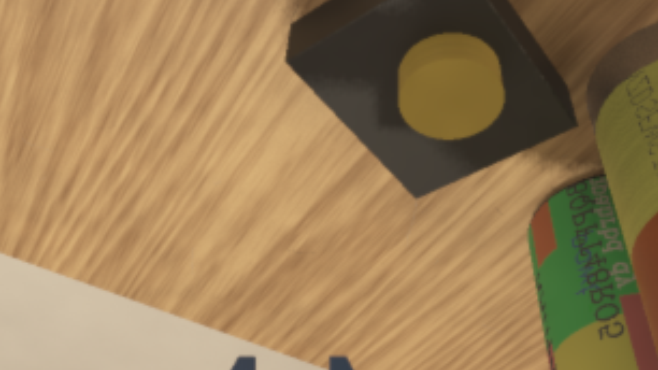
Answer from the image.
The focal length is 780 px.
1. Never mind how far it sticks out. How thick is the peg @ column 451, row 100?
26 mm
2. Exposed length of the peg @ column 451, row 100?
11 mm
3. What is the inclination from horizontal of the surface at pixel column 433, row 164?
0°
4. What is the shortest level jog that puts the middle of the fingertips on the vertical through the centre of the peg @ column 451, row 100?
34 mm
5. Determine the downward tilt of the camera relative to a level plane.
44°
